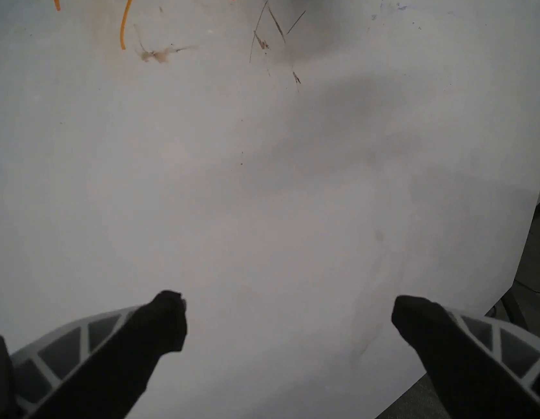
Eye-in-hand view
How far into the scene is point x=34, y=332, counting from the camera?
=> 0.232 m
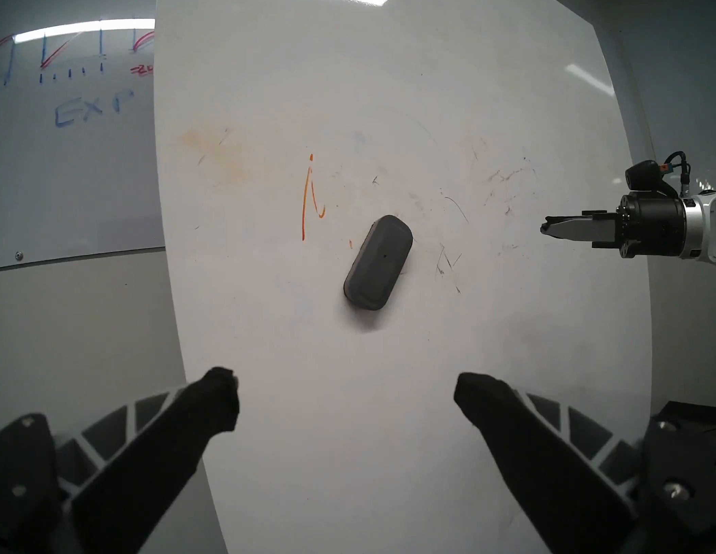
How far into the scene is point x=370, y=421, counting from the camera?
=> 0.421 m
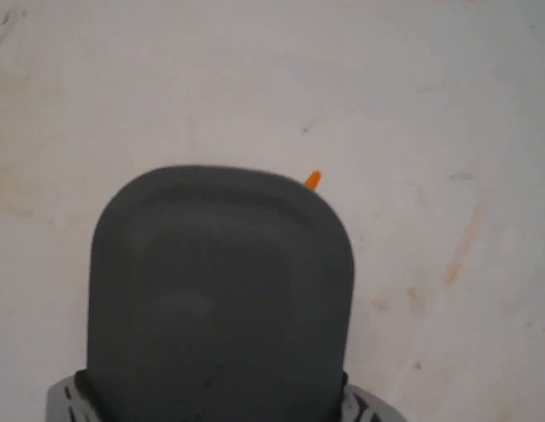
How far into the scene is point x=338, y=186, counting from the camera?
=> 0.098 m
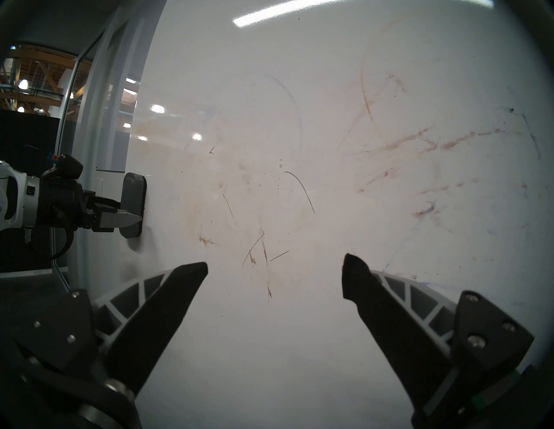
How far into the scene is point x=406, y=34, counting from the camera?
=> 0.172 m
